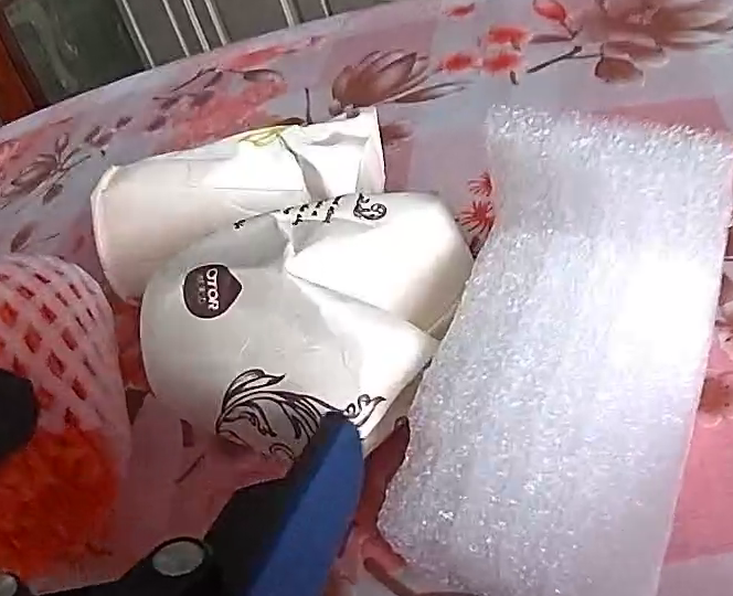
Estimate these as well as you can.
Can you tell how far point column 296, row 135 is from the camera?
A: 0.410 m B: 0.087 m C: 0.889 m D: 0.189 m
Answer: D
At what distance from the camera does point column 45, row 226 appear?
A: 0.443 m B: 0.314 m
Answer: B
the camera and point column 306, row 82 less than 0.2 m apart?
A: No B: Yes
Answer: A
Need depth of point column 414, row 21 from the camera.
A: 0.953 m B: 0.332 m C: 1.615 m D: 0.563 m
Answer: B
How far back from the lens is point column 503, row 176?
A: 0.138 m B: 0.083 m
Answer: A
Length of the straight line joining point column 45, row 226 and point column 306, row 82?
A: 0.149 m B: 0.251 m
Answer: A
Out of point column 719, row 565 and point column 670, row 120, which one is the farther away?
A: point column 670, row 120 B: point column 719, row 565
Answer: A
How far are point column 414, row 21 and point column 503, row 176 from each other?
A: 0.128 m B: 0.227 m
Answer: B
